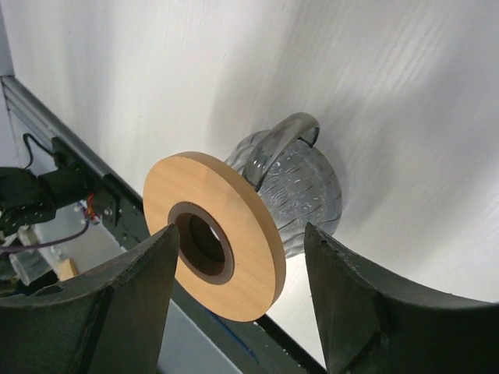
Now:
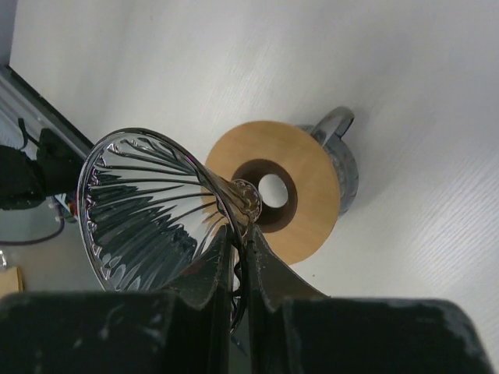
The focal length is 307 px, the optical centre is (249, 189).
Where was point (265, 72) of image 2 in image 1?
[224, 64]
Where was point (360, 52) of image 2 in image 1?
[329, 26]
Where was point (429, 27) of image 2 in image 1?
out of view
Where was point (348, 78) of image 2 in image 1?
[319, 64]
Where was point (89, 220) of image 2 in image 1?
moved
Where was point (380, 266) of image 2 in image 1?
hidden
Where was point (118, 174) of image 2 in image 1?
out of view
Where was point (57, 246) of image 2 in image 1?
[90, 244]
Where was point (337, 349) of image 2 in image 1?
on the gripper
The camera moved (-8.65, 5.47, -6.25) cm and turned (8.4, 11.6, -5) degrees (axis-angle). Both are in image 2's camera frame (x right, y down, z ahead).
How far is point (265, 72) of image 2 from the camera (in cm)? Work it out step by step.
Match in image 1: (224, 64)
Lens distortion: small
Without the rotation = (224, 64) rotated by (-8.4, -11.6, 5) degrees = (171, 106)
Disparity in x = 171 - 265 = -94 px
Pixels from centre = 171 - 249 = -78 px
Depth = (focal length · move right - pixels from centre · move ahead) / disparity = (307 · (-8.65) - (-78) · (-6.25)) / (-94) = (-2655.55 - 487.5) / (-94) = -3143.05 / (-94) = 33.4 cm
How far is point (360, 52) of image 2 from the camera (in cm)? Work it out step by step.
Match in image 1: (329, 26)
Lens distortion: small
Without the rotation = (329, 26) rotated by (-8.4, -11.6, 5) degrees = (273, 88)
Disparity in x = 273 - 360 = -87 px
Pixels from centre = 273 - 249 = 24 px
Depth = (focal length · move right - pixels from centre · move ahead) / disparity = (307 · (-8.65) - 24 · (-6.25)) / (-87) = (-2655.55 - (-150)) / (-87) = -2505.55 / (-87) = 28.8 cm
